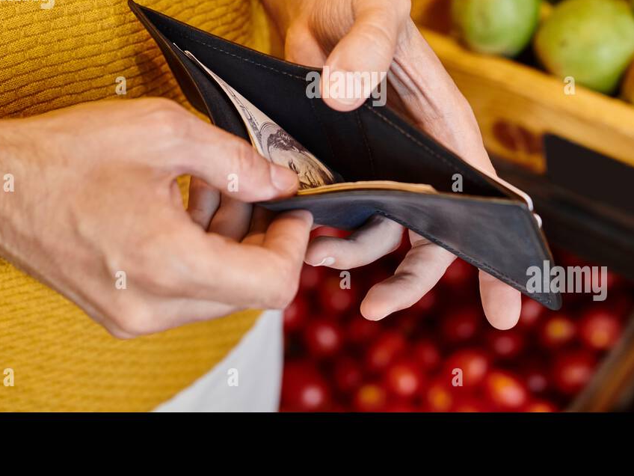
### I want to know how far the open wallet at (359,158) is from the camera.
In camera coordinates, the open wallet at (359,158) has a depth of 49.4 cm.

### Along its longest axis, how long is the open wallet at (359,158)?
Along its longest axis, the open wallet at (359,158) measures 20.4 cm.

